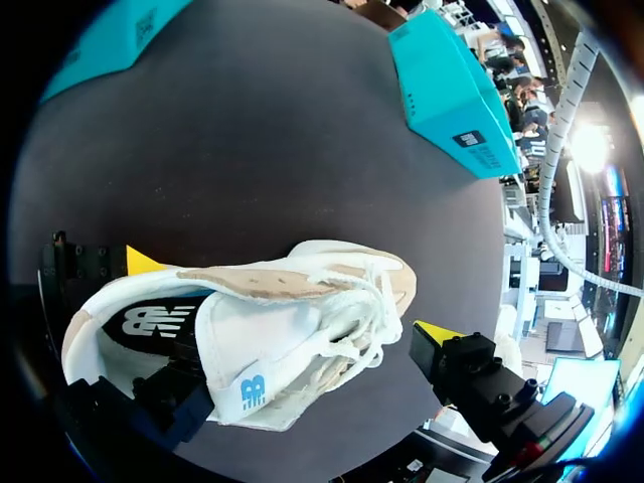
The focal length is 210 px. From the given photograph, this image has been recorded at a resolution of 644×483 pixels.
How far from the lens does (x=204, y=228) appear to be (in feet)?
0.494

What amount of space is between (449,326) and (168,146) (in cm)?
52.2

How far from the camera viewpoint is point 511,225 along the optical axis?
194.0cm

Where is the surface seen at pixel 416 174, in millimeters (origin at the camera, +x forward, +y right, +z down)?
(301, 124, -114)

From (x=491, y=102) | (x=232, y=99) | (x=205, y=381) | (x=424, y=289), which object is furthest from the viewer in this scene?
(x=491, y=102)

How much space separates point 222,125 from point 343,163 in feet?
0.449

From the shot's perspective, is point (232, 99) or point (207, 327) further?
point (232, 99)

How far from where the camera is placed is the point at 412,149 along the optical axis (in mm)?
298

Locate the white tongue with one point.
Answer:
[267, 347]

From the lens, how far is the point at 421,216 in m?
0.306

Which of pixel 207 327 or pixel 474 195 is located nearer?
pixel 207 327

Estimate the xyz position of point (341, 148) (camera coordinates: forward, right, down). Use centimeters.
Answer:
(22.4, 0.6, -11.3)

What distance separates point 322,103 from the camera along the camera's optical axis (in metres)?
0.209

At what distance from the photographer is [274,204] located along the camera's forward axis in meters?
0.184

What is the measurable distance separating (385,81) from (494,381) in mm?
402

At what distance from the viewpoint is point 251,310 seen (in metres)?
0.081

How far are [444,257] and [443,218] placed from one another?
69 millimetres

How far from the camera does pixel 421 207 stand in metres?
0.307
